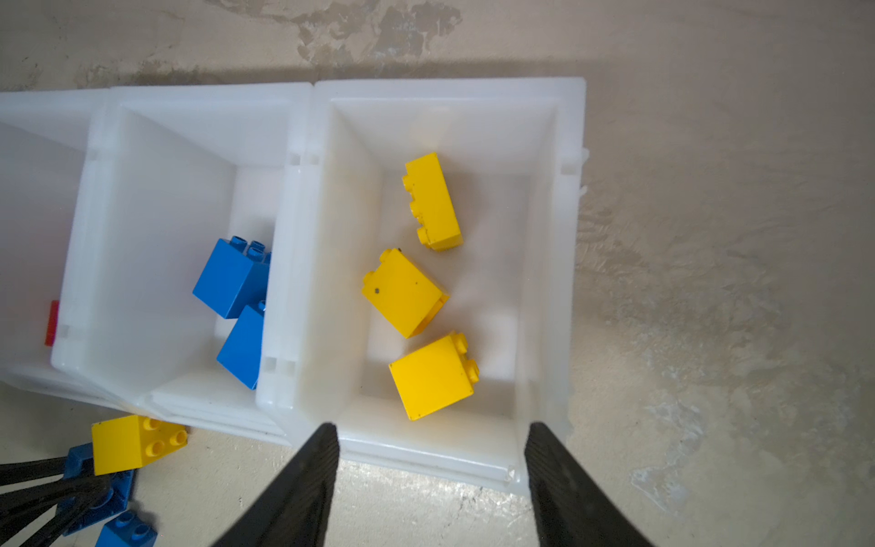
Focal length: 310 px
<question>Is the end effector's horizontal position to the right of the bigger yellow square brick at pixel (132, 441)?
[A] No [B] Yes</question>
<answer>B</answer>
<question>Should the small blue lego at pixel (232, 283) go left or right if it is to be horizontally centred in this photo?
[A] left [B] right</question>
<answer>B</answer>
<question>The small blue lego at pixel (232, 283) stays where it is. Does the bigger yellow square brick at pixel (132, 441) need to move up or down in the image to get there?
[A] down [B] up</question>
<answer>B</answer>
<question>Does moving the gripper forward 1.2 in result in the fingertips stopping short of the bigger yellow square brick at pixel (132, 441)?
[A] No [B] Yes</question>
<answer>B</answer>
